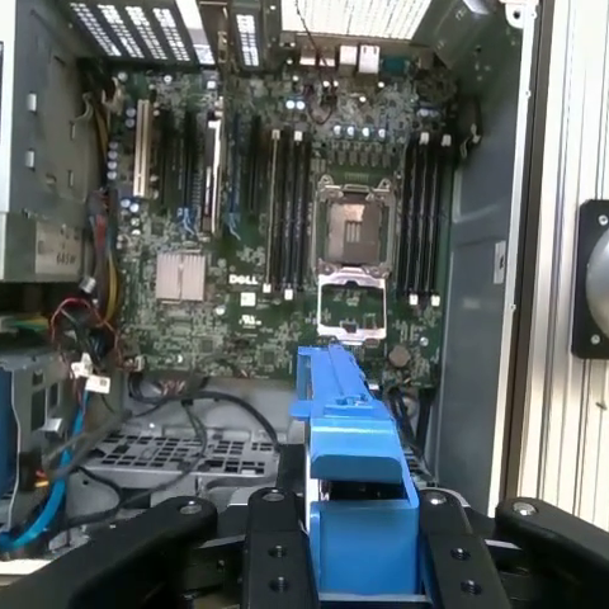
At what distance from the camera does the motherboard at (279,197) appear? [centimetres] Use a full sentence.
Measured from the camera, the motherboard at (279,197) is 47.2 cm away.
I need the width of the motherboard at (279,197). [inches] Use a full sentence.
Side to side, the width of the motherboard at (279,197) is about 12.1 in.
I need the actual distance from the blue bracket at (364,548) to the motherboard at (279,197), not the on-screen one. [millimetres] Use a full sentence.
Taking depth into account, the blue bracket at (364,548) and the motherboard at (279,197) are 402 mm apart.
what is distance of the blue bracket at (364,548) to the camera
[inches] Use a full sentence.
The blue bracket at (364,548) is at a depth of 4.0 in.
